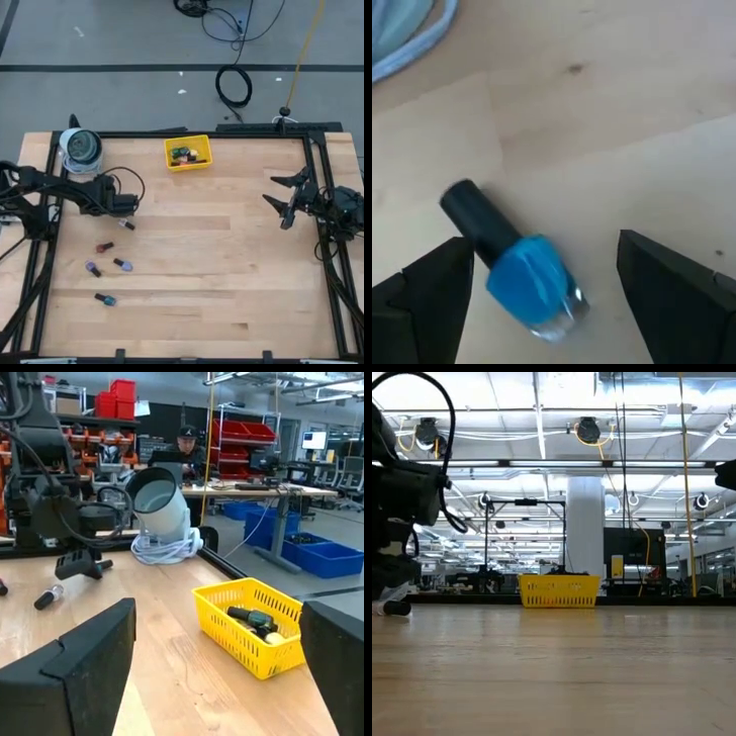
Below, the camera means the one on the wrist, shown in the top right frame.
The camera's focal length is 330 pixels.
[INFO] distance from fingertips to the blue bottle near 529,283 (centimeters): 1.9
